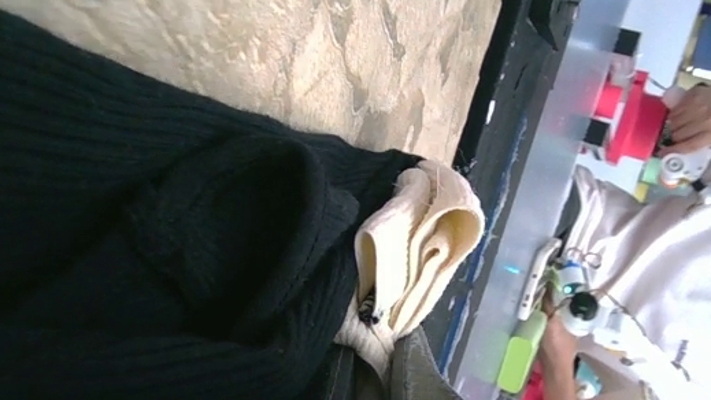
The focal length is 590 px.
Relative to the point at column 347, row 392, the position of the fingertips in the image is higher.
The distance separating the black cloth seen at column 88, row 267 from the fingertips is 3.4 inches.
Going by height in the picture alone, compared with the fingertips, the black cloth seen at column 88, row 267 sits higher.
